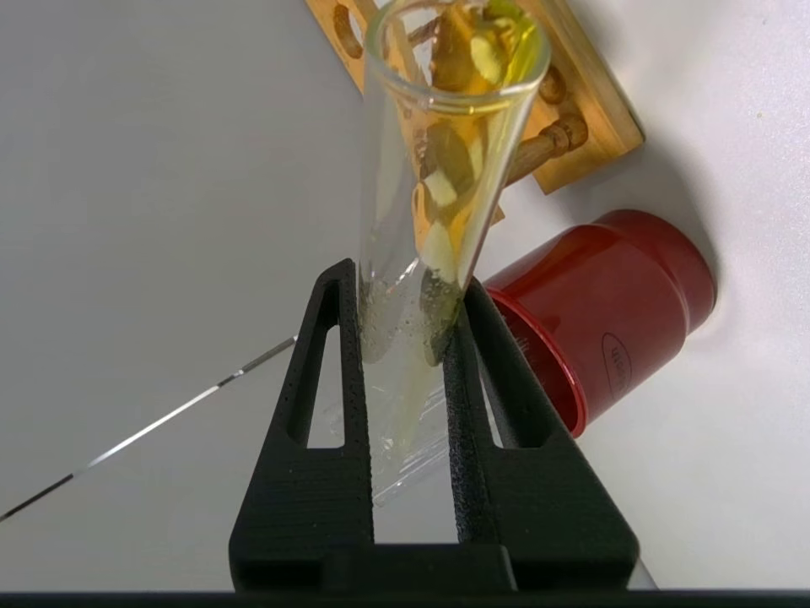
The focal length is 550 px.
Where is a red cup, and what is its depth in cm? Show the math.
Pixel: (606, 294)
Edge pixels: (565, 231), (653, 372)
Size in the image = √((653 - 565)² + (372 - 231)²) = 166 px
Physical size ≈ 7.5 cm
Distance from the camera = focal length × physical size / size in the image = 550 × 7.5 / 166 = 24.8 cm
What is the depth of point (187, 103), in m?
0.413
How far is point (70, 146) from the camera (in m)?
0.390
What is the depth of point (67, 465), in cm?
37.6
